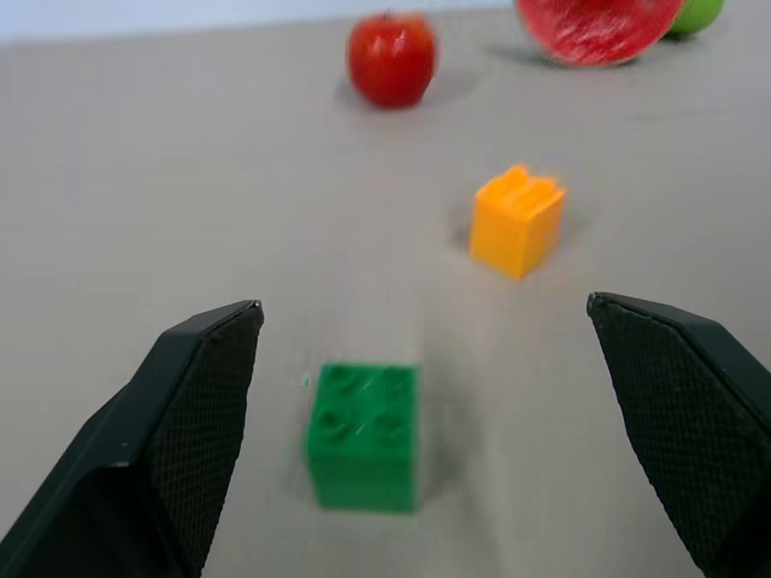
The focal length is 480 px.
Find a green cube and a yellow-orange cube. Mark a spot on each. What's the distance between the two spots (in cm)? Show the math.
Green cube: pixel (363, 430), depth ≈ 14.1 cm
Yellow-orange cube: pixel (518, 207), depth ≈ 22.2 cm
Difference across the image ≈ 10.6 cm
Depth difference = 22.2 - 14.1 = 8.1 cm
Total distance = √(difference across the image² + depth difference²) = √(10.6² + 8.1²) = 13.3 cm
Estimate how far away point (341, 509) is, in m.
0.16
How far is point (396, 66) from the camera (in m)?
0.36
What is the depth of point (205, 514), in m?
0.07
